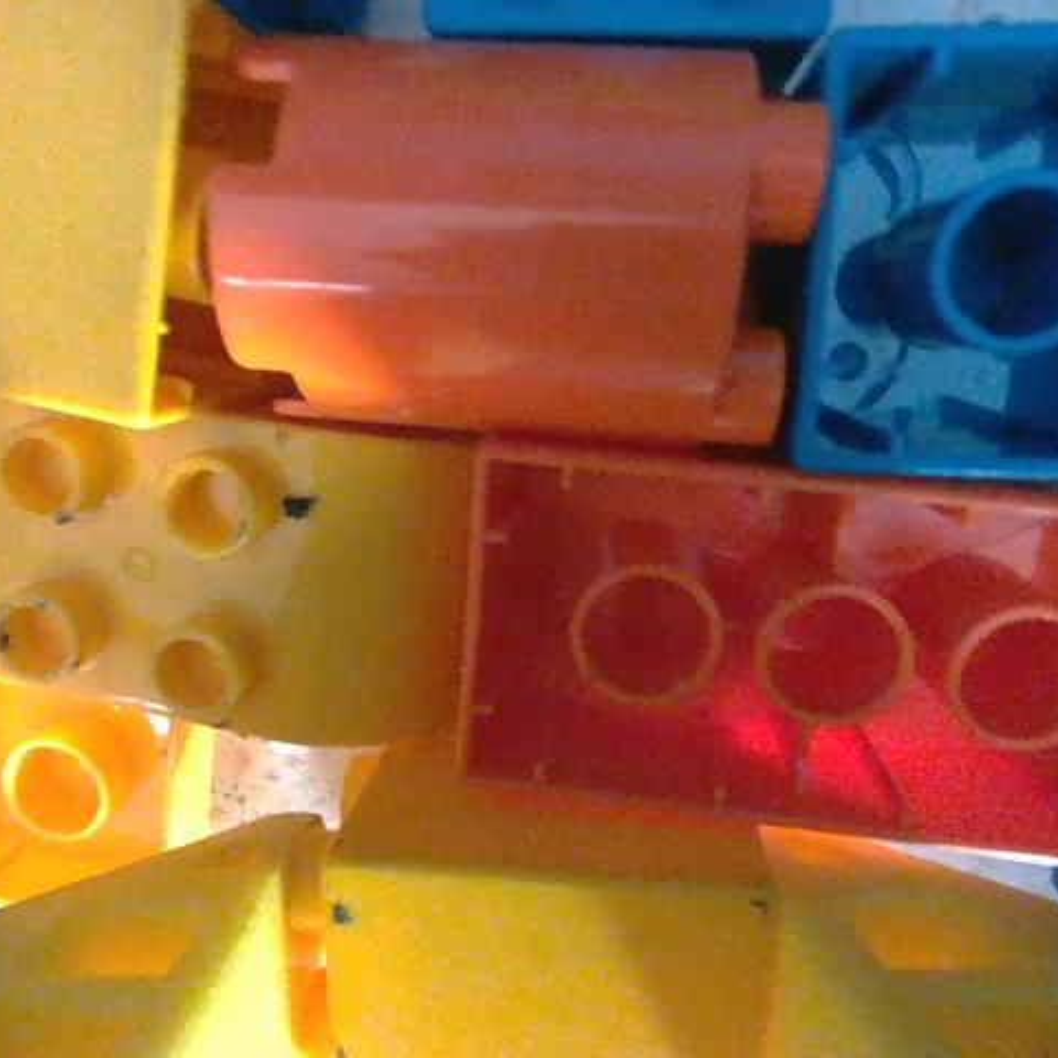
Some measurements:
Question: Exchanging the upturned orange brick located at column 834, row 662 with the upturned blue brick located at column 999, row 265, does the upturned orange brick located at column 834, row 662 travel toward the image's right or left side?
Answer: Right.

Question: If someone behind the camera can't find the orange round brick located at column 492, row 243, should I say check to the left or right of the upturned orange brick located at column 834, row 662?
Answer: Left.

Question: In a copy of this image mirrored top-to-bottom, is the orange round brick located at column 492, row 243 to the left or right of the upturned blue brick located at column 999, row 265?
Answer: Left.

